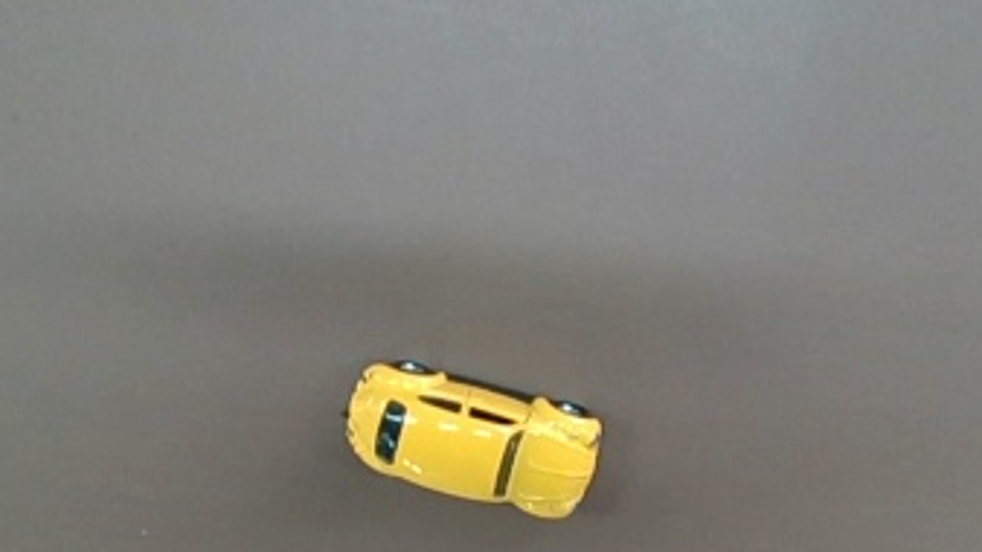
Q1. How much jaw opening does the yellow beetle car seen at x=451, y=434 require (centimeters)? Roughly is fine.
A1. approx. 5 centimeters

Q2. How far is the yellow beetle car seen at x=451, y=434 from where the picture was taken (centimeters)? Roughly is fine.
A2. approx. 46 centimeters

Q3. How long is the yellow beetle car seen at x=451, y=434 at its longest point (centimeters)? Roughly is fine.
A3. approx. 10 centimeters

